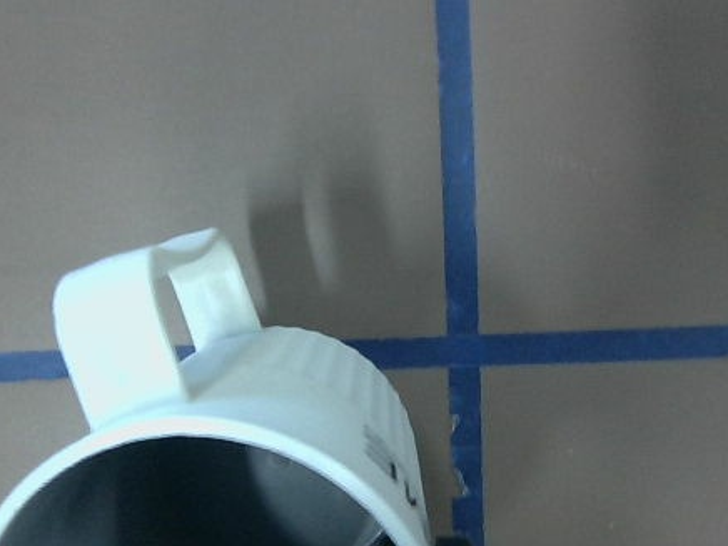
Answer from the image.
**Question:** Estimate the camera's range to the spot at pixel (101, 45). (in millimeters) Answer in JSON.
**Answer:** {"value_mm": 243}

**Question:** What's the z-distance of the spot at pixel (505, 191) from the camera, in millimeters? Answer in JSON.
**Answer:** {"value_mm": 235}

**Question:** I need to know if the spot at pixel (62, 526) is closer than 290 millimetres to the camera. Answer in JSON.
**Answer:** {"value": true}

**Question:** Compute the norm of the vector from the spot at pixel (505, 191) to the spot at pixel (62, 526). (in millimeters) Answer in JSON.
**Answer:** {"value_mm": 151}

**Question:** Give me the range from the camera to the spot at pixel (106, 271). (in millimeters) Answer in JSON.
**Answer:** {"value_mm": 139}

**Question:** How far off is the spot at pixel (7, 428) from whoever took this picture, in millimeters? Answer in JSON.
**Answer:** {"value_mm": 257}

